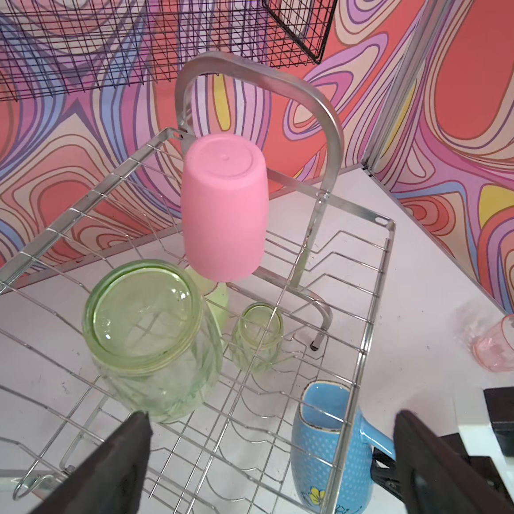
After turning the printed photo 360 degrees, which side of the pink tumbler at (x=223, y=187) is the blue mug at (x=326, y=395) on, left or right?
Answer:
right
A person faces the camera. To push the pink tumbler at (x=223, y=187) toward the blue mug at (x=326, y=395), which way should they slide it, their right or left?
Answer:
left
